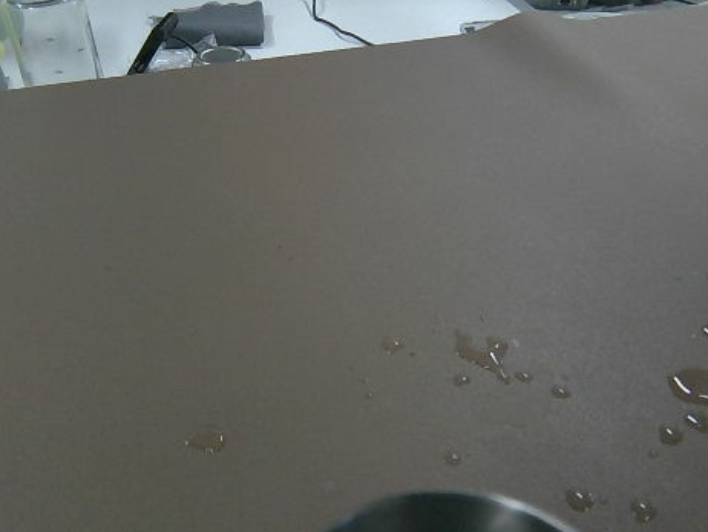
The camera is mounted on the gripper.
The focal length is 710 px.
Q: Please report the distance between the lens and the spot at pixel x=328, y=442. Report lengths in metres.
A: 0.247 metres
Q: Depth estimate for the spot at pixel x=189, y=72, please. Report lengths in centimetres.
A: 49.9 centimetres
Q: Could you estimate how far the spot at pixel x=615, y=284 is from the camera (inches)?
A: 12.3 inches
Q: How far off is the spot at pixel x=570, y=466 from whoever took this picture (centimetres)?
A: 23.8 centimetres
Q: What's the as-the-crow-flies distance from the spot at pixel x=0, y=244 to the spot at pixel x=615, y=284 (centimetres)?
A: 28.5 centimetres
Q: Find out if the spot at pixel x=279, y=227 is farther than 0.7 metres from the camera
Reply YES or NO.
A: NO
